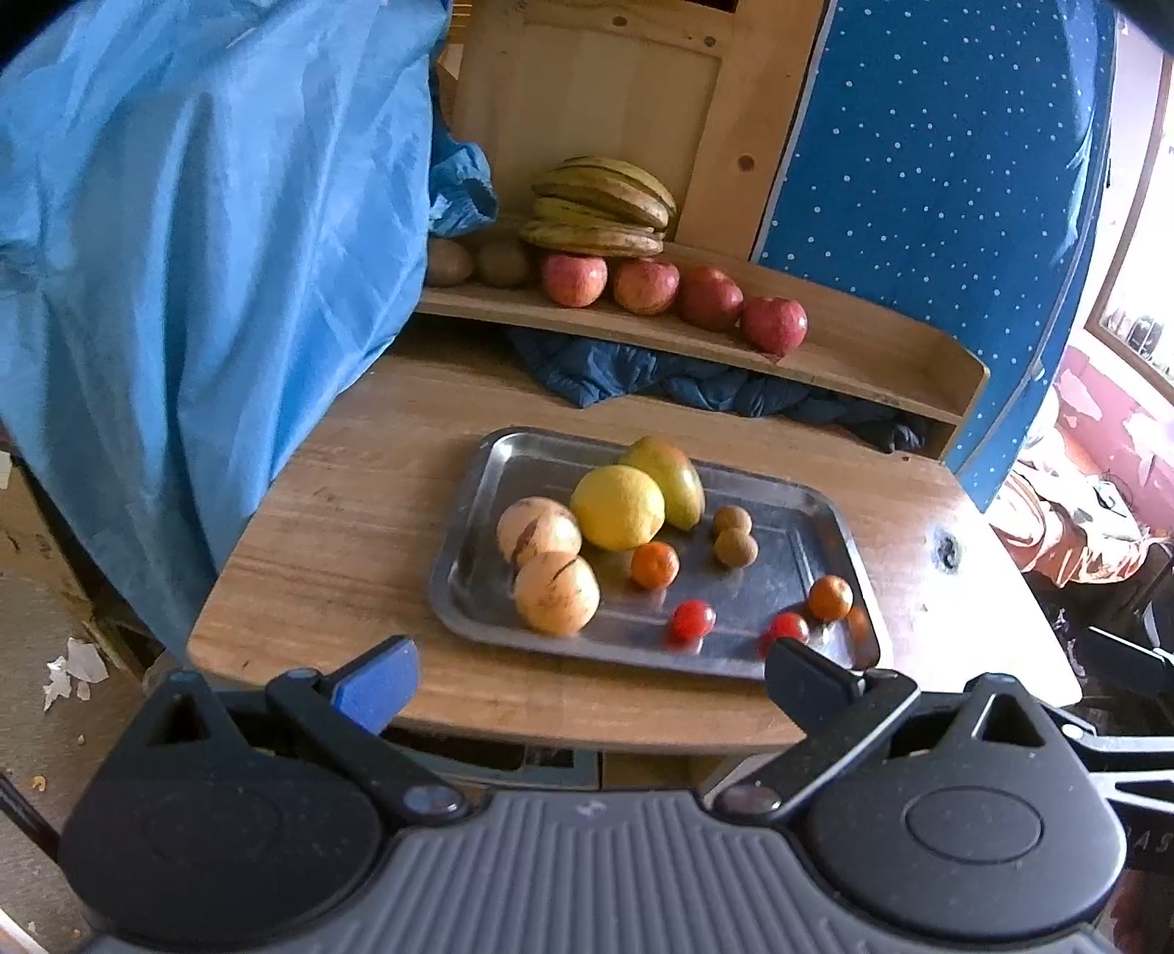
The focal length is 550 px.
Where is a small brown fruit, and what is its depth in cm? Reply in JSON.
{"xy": [735, 548], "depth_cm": 37.2}
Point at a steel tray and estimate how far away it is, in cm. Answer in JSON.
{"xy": [805, 541], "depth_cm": 42.1}
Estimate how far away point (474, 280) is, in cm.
52.2
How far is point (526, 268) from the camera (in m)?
0.508
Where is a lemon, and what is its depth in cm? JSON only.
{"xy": [617, 505], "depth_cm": 34.2}
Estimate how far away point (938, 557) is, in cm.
44.3
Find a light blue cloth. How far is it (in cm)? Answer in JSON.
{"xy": [218, 210], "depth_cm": 23.7}
